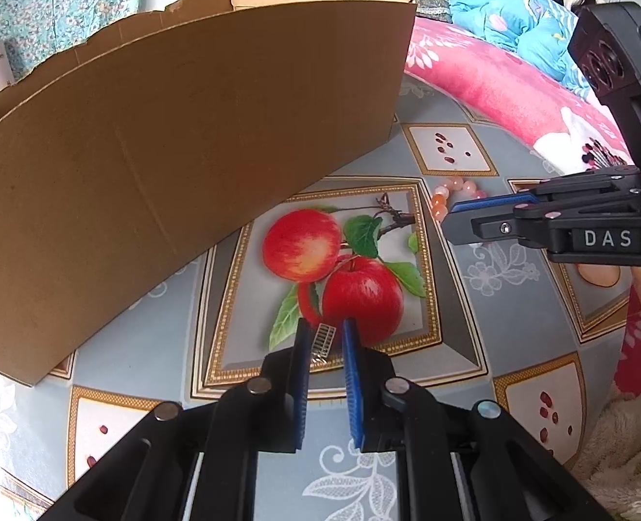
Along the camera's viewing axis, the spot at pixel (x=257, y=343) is 0.126 m out.
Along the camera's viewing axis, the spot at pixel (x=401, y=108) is 0.244 m out.
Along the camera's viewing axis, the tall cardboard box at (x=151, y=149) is 0.089 m out.
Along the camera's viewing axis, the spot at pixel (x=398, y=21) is 0.123 m out.
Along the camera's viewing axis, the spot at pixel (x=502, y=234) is 0.124 m out.
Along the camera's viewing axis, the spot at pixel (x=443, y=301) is 0.141 m out.
